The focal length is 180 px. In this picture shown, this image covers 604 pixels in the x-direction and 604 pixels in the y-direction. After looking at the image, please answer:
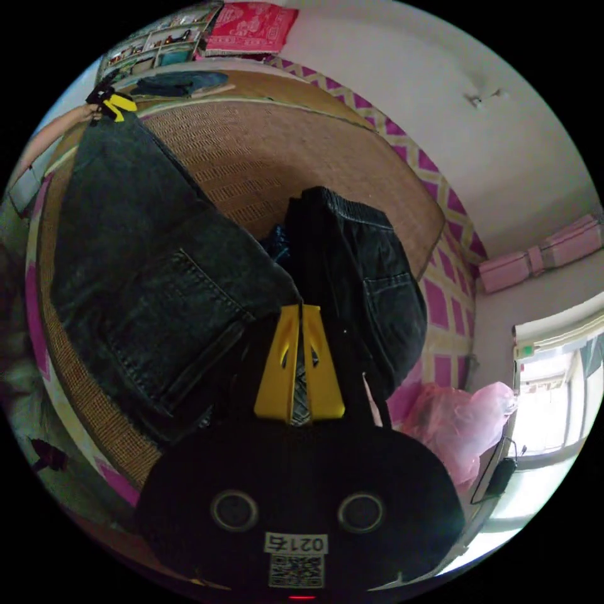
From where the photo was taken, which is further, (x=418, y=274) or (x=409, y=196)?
(x=409, y=196)

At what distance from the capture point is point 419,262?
1.787 feet

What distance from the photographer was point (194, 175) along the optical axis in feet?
0.778

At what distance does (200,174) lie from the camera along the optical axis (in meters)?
0.243

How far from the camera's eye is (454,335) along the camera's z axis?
1.892 ft

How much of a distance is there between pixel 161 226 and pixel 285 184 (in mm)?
261

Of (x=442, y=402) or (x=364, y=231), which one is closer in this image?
(x=364, y=231)

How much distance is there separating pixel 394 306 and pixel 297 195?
292mm

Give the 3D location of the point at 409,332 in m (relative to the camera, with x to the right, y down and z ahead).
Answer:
(0.163, 0.040, 0.247)

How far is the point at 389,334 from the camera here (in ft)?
0.738

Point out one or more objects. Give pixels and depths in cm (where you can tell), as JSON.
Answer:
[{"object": "jeans", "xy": [151, 264]}, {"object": "mat", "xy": [264, 158], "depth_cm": 32.3}, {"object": "dark garment", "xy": [365, 282]}, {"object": "pink bag", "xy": [459, 421]}]

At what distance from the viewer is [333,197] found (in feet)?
0.741

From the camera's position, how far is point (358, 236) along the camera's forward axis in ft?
0.764

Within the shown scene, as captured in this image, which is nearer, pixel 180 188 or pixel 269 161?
pixel 180 188

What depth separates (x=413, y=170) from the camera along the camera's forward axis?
104.8cm

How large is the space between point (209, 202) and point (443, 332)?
753 mm

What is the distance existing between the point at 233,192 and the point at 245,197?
24 millimetres

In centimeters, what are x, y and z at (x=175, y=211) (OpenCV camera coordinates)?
(-19.1, -14.2, 20.1)
